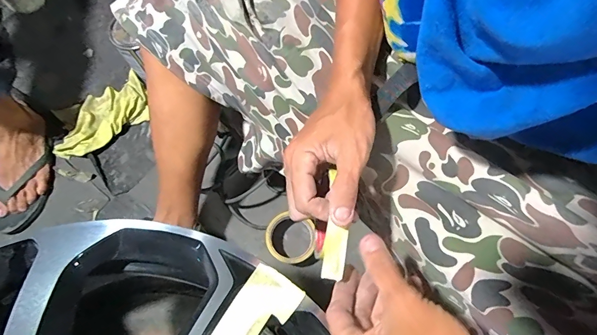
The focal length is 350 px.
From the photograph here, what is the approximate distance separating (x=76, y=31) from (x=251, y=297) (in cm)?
89.4

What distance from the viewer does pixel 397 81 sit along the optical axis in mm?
347

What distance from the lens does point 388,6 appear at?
1.044 ft

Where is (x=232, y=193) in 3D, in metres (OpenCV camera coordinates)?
(-0.134, 0.052, 0.708)

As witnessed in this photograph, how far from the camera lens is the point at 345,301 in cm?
29.2

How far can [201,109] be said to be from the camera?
0.517 meters

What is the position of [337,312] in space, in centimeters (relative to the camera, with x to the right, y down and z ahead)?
(3.1, 11.3, 27.5)

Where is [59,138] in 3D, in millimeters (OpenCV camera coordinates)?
(-528, -63, 778)

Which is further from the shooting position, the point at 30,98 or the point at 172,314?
the point at 30,98

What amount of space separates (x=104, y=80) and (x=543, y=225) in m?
0.901

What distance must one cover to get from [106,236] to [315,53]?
293 millimetres

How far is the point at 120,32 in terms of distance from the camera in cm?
71.1

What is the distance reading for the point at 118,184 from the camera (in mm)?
747

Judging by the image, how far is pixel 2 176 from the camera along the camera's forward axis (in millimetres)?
700

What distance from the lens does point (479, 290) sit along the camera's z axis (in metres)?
0.286

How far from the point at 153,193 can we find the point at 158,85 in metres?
0.325

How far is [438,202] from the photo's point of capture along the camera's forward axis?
33.7 centimetres

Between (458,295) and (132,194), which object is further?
(132,194)

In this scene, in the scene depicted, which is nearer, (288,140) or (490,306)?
(490,306)

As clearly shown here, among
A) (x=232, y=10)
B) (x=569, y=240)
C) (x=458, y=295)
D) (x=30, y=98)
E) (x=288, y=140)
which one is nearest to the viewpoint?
(x=569, y=240)

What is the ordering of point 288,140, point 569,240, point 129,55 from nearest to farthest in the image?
point 569,240 → point 288,140 → point 129,55

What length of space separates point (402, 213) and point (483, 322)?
0.370 feet

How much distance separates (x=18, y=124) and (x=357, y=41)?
0.747 meters
